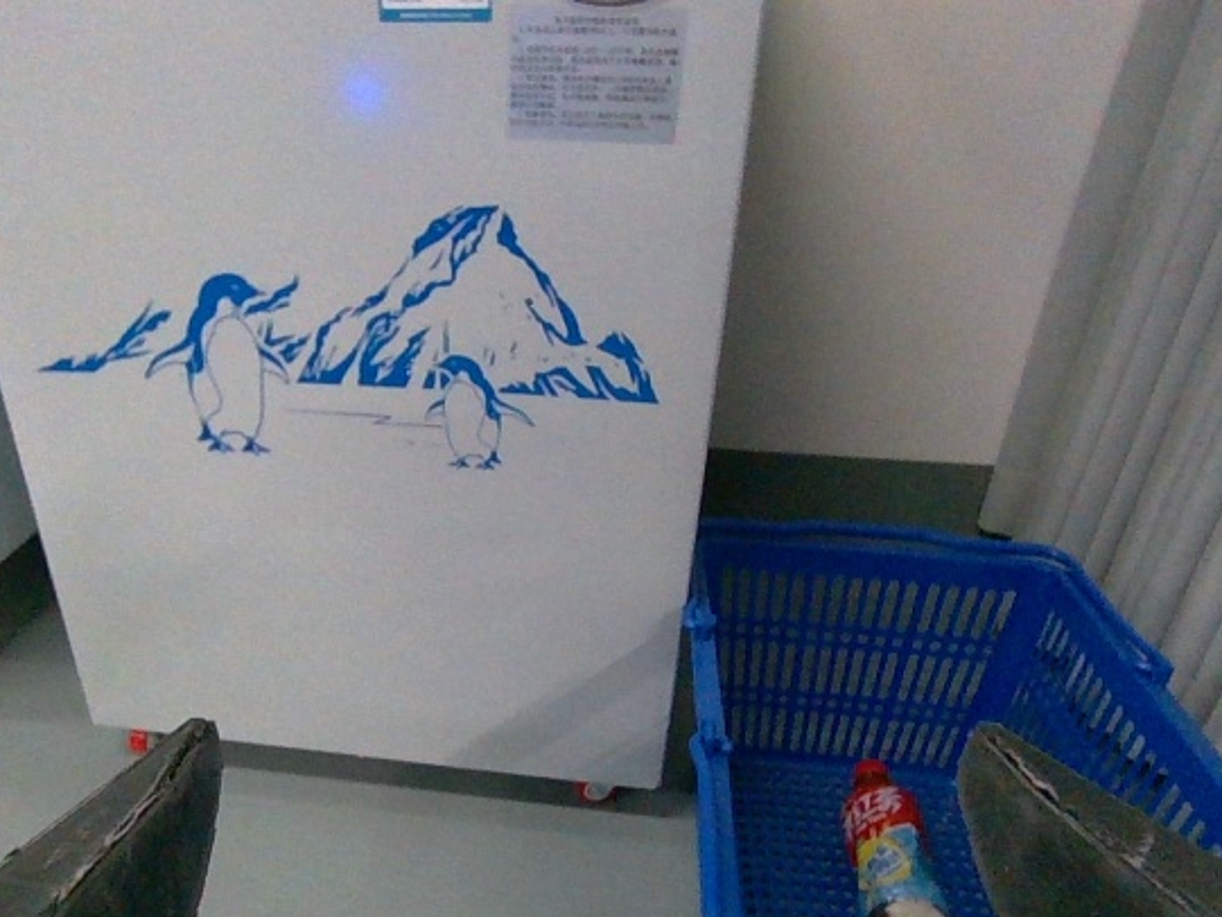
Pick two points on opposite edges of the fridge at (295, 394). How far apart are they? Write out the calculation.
Real span ≈ 52.2 cm
Opposite edges: (3, 394), (710, 394)
Span in pixels = 710 - 3 = 707 px
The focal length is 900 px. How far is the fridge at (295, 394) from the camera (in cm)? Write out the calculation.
Depth = focal length * real span / span in pixels = 900 * 52.2 / 707 = 66.4 cm
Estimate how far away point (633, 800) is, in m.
0.835
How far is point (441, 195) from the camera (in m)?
0.560
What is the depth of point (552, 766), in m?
0.781
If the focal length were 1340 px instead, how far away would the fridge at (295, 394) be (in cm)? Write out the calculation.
Depth = focal length * real span / span in pixels = 1340 * 52.2 / 707 = 98.9 cm
